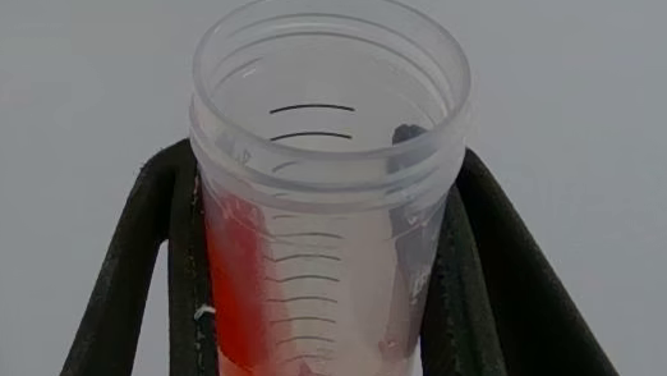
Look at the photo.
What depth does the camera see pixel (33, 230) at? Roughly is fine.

Close to 36 cm.

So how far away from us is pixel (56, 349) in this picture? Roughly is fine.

It's 35 cm away.

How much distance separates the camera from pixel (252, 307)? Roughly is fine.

It's roughly 11 cm from the lens.

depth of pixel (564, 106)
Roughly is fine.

Close to 35 cm.

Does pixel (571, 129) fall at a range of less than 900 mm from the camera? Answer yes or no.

yes

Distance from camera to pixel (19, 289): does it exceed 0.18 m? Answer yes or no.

yes

